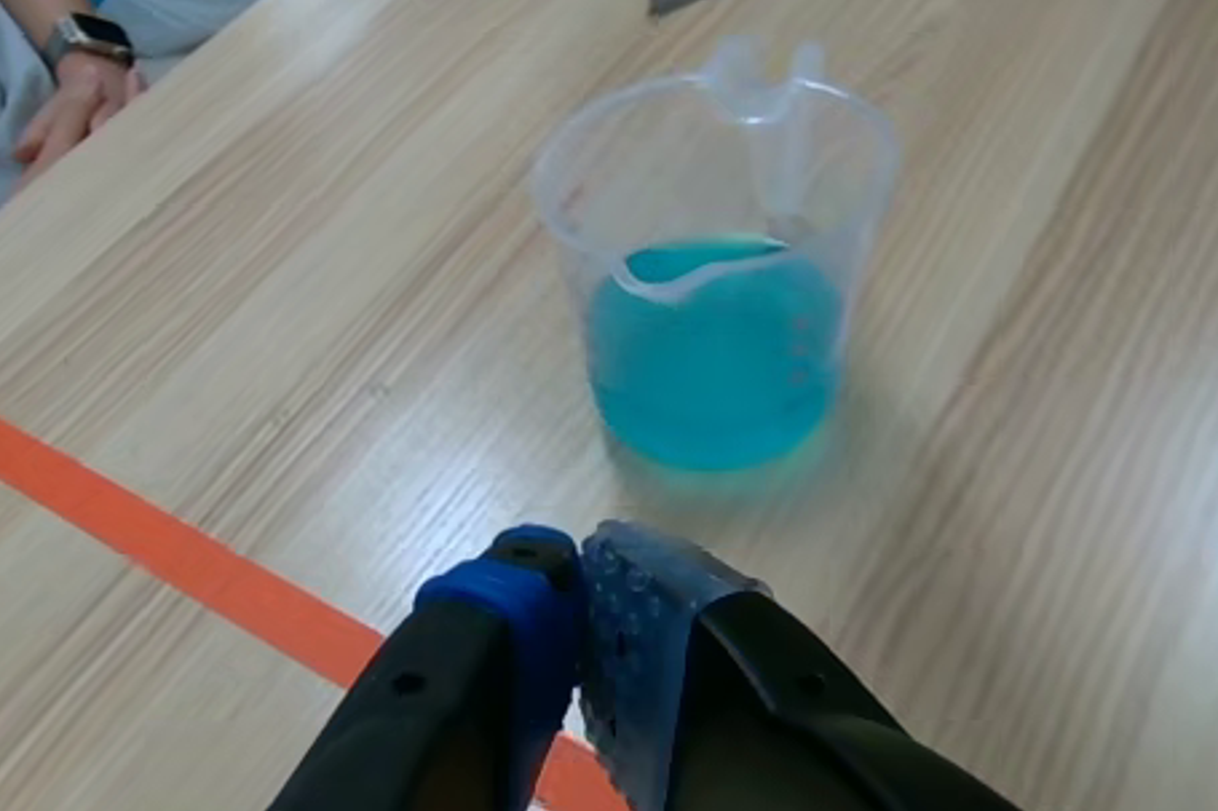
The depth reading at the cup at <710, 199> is 12.9 inches.
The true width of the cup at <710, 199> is 3.2 inches.
